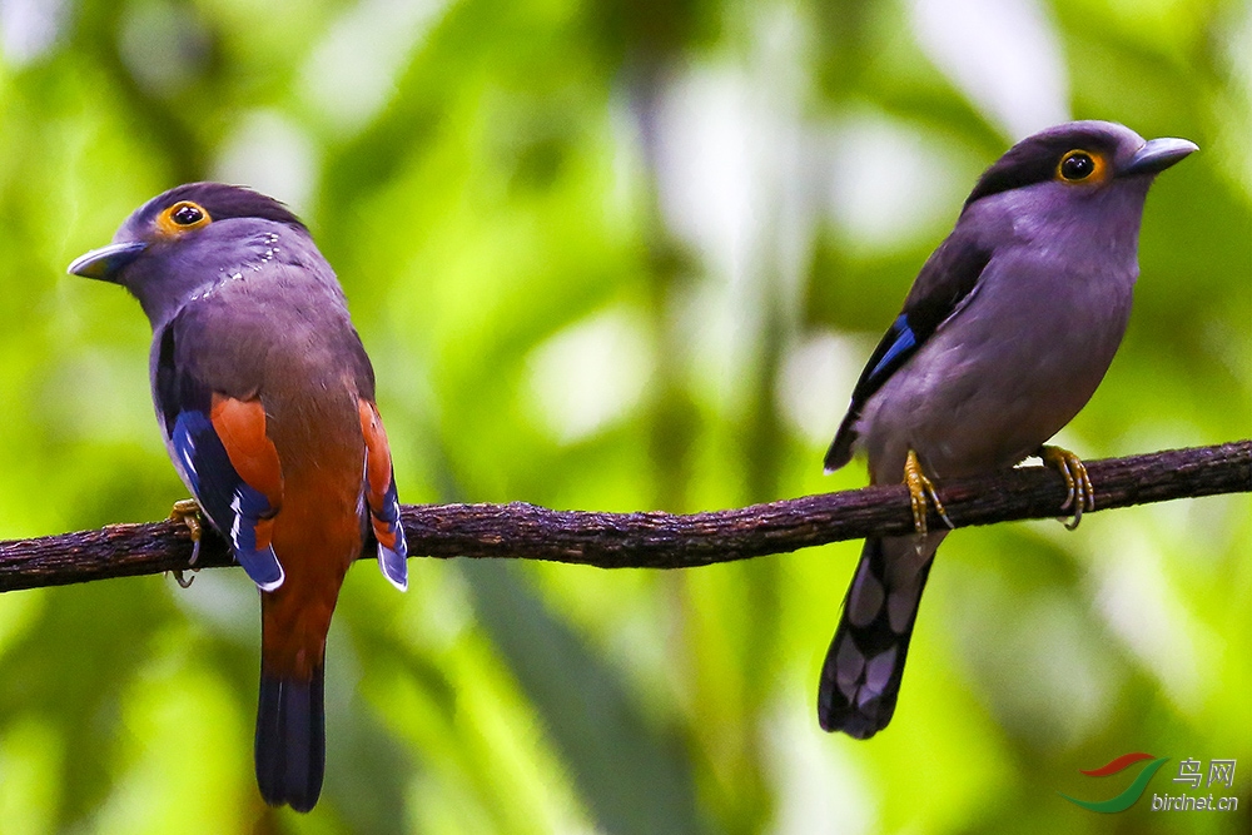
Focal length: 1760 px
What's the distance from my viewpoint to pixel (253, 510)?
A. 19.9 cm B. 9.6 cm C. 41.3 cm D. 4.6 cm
C
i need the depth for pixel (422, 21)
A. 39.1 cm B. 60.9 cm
B
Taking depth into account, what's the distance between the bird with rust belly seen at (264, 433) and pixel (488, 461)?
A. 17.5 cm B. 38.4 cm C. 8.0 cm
A
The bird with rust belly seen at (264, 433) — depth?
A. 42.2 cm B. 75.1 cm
A
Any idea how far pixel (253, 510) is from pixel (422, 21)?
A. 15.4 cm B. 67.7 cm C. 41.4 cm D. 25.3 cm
D
